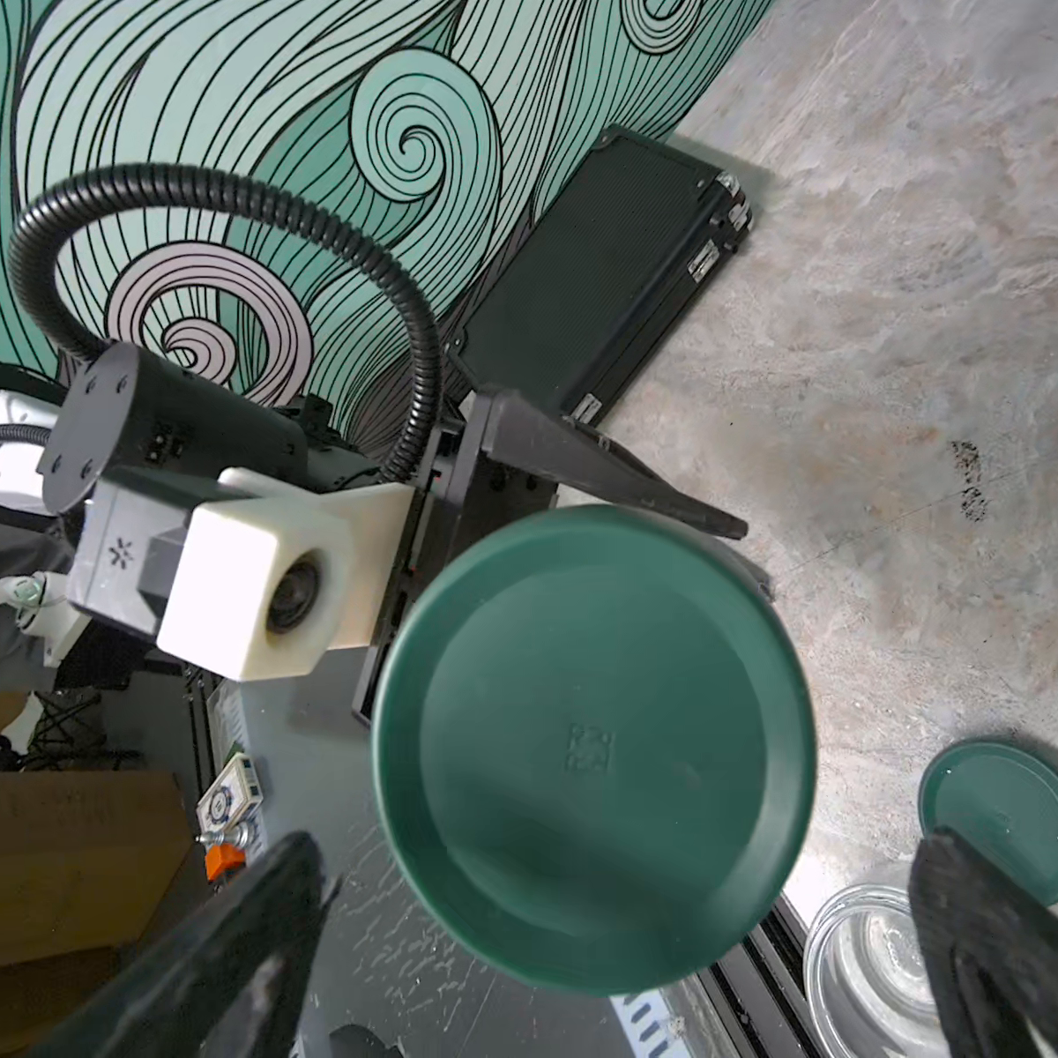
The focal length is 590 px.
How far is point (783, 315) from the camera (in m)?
0.519
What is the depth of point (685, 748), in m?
0.111
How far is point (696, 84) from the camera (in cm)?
68.4
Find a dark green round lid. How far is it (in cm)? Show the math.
Location: (597, 751)
Opposite edges: (557, 986), (632, 513)
Size in the image = sqrt((632 - 557)**2 + (986 - 513)**2) = 479 px
Physical size ~ 8.1 cm
Distance from the camera = focal length * physical size / size in the image = 590 * 8.1 / 479 = 10.0 cm
